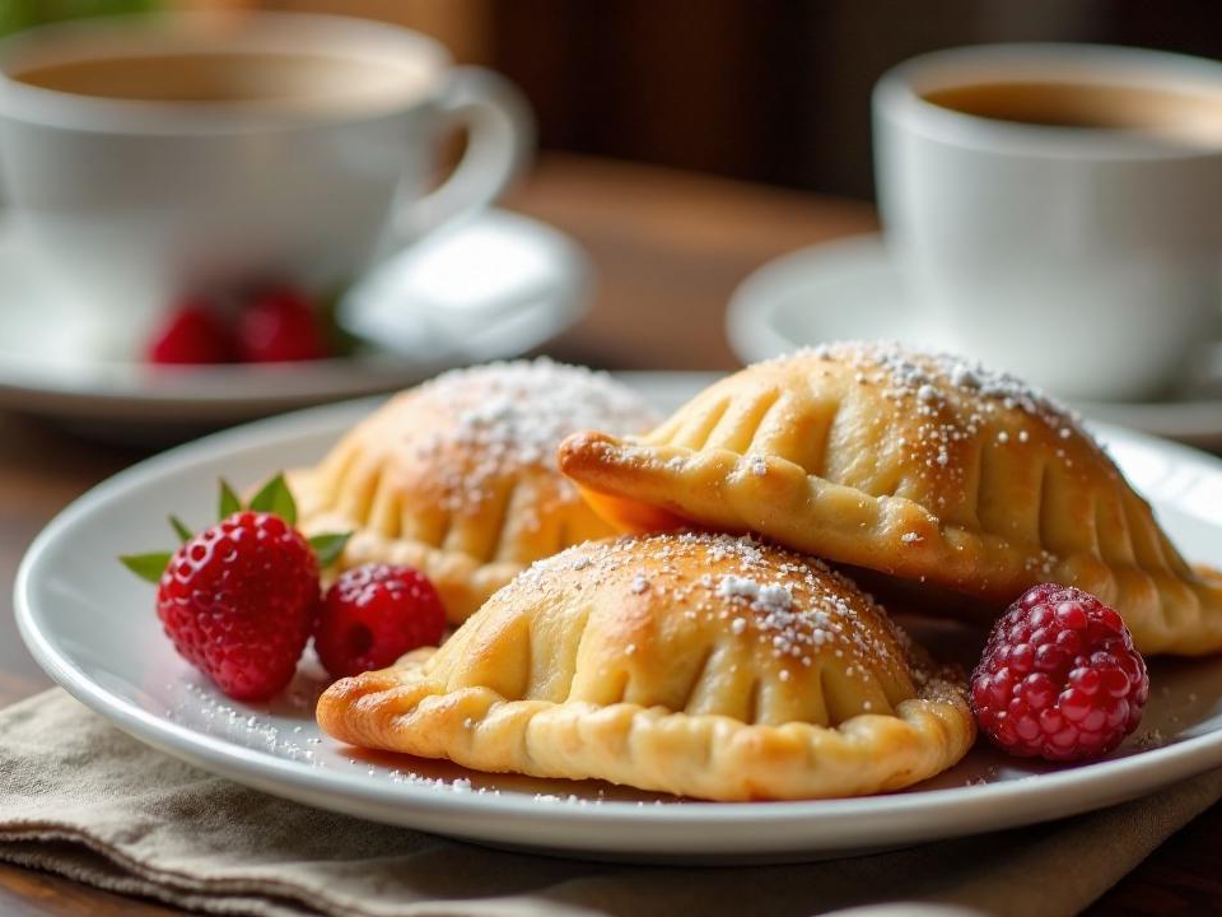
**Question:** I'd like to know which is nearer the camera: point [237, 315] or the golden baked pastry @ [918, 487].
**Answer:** The golden baked pastry @ [918, 487]

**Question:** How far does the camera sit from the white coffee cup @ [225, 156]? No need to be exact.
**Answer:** 63 centimeters

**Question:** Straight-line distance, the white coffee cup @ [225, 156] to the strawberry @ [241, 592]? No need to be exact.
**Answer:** 22 centimeters

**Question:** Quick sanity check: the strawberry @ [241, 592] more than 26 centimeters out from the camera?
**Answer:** Yes

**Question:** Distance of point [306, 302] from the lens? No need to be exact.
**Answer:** 65 centimeters

